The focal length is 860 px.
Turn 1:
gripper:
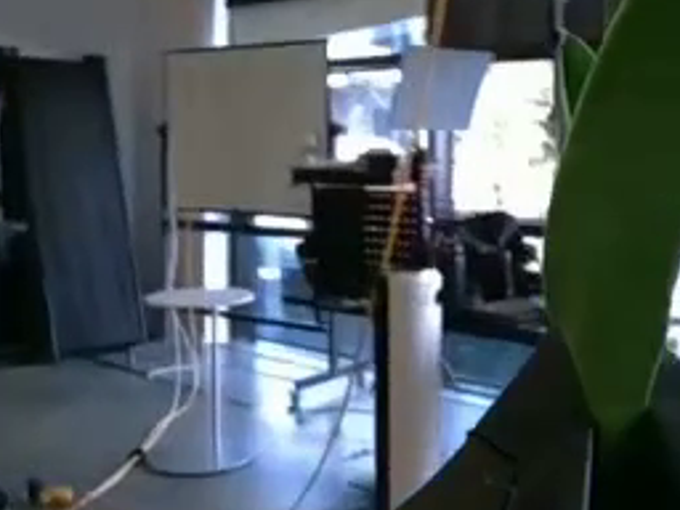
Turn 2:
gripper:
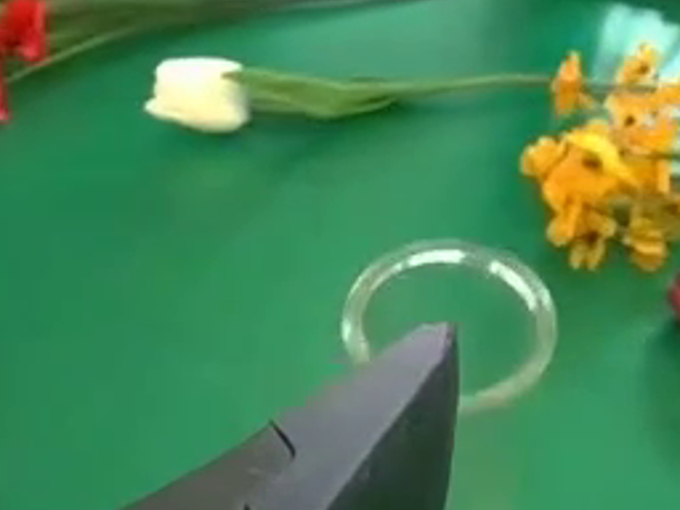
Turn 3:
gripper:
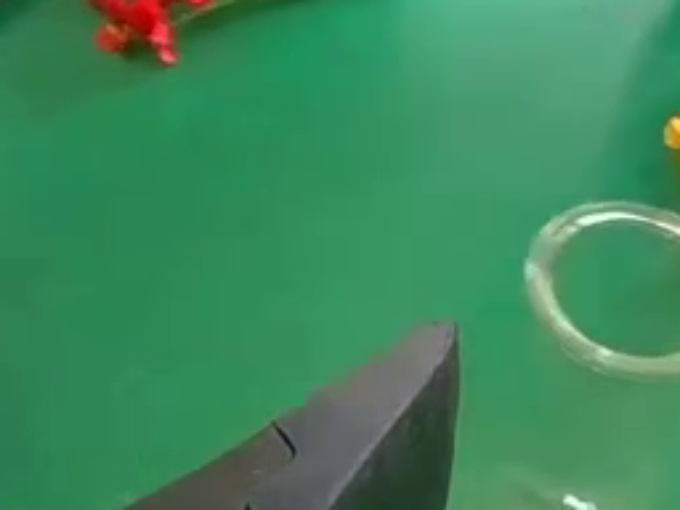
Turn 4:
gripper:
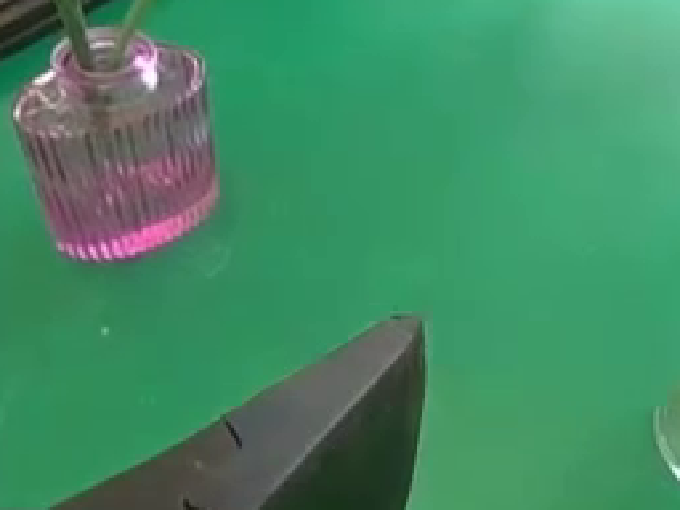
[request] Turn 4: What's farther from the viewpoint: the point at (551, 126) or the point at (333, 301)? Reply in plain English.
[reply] The point at (551, 126), it's more distant.
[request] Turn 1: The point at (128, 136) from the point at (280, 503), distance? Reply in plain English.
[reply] About 2.34 metres, straight-line.
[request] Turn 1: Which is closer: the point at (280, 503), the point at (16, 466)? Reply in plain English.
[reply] The point at (280, 503) is closer to the camera.
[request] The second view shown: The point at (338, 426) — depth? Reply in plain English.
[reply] Looks like 0.08 metres.
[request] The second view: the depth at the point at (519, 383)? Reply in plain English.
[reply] About 0.17 metres from the camera.
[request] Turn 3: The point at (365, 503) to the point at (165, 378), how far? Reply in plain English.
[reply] approx 0.27 metres
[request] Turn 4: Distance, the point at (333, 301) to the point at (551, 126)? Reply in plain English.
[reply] Roughly 0.16 metres in a straight line.
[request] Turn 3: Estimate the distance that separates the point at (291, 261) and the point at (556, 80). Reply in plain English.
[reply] roughly 0.18 metres
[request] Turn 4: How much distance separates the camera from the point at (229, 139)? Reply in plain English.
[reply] I'd say 0.41 metres.
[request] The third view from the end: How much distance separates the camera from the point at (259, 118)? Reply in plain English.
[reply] The camera is 0.47 metres from the point at (259, 118).
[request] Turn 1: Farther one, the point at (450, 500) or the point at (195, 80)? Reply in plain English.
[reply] The point at (195, 80), by depth.
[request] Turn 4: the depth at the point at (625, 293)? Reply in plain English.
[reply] The depth is 0.35 metres.
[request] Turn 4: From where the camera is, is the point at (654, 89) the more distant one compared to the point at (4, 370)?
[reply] yes
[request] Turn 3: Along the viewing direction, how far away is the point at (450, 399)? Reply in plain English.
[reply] It's about 0.10 metres away.
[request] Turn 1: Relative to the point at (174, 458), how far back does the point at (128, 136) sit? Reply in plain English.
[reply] The point at (128, 136) is 1.19 metres farther back.
